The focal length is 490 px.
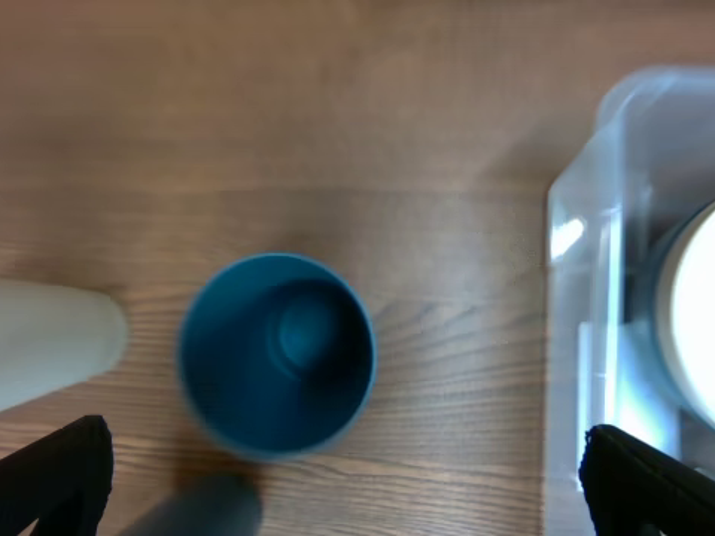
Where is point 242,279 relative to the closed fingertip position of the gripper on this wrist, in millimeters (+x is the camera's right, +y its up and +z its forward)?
(-54, 29, 141)

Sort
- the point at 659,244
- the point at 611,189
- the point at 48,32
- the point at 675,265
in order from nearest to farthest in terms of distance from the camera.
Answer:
the point at 611,189 < the point at 675,265 < the point at 659,244 < the point at 48,32

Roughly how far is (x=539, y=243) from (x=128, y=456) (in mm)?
362

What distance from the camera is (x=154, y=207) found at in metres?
0.39

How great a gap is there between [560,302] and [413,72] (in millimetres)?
213

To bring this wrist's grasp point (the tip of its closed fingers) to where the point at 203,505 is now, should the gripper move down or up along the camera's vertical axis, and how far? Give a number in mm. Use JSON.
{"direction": "down", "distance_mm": 120}

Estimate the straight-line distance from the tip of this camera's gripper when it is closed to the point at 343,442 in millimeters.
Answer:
293

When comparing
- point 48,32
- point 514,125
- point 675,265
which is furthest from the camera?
point 48,32

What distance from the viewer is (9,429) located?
386 mm

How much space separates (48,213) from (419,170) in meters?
0.31

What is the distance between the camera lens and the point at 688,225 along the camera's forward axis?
0.29 meters

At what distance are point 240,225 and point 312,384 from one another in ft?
0.45

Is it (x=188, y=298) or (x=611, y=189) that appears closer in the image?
(x=611, y=189)

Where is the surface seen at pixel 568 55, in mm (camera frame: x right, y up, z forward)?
(164, 165, 378)

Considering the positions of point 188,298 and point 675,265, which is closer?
point 675,265

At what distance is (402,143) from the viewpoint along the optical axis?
382 millimetres

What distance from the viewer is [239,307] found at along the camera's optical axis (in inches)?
10.75

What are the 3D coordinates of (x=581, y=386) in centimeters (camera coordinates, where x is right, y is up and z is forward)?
(16.7, -8.8, 36.0)

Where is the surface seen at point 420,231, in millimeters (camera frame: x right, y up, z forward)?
(49, 28, 377)

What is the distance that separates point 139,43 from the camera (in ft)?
1.31

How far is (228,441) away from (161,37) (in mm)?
345

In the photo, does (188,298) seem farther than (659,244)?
Yes

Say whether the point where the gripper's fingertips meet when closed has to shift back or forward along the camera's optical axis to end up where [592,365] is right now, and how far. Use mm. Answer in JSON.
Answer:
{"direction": "forward", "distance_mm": 145}

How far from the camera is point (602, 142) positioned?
0.24 metres

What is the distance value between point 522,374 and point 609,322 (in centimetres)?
14.2

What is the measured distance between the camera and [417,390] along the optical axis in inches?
14.55

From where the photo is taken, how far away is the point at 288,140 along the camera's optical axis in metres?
0.39
